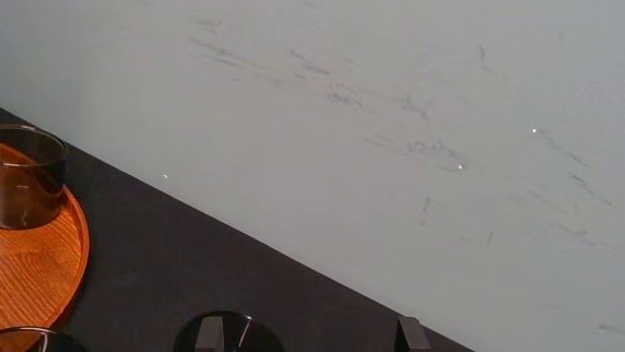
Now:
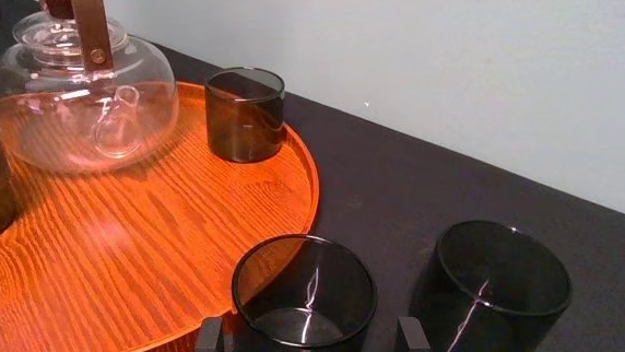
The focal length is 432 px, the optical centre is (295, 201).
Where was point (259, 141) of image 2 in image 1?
[33, 205]
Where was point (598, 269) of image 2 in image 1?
[337, 348]
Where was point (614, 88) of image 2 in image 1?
[362, 194]
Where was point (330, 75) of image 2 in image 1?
[131, 143]
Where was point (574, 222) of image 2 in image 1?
[328, 304]
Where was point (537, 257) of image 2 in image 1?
[271, 346]
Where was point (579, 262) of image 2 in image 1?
[324, 343]
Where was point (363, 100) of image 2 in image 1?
[162, 171]
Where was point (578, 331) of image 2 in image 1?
out of view
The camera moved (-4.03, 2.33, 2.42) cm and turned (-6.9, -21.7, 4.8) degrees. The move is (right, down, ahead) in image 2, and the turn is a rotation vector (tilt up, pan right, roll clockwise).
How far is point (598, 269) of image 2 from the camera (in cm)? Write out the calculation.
In image 1: (337, 348)
Lens distortion: small
With the camera's turn undone = (337, 348) rotated by (6.9, 21.7, -4.8) degrees = (524, 294)
Disparity in x = 524 - 598 = -74 px
Pixels from centre = 524 - 295 = 229 px
Depth = (focal length * move right - pixels from centre * move ahead) / disparity = (432 * (-4.03) - 229 * 2.42) / (-74) = (-1740.96 - 554.18) / (-74) = -2295.14 / (-74) = 31.0 cm
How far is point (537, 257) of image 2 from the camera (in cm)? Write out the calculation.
In image 1: (271, 346)
Lens distortion: small
With the camera's turn undone = (271, 346) rotated by (6.9, 21.7, -4.8) degrees = (448, 291)
Disparity in x = 448 - 537 = -89 px
Pixels from centre = 448 - 295 = 153 px
Depth = (focal length * move right - pixels from centre * move ahead) / disparity = (432 * (-4.03) - 153 * 2.42) / (-89) = (-1740.96 - 370.26) / (-89) = -2111.22 / (-89) = 23.7 cm
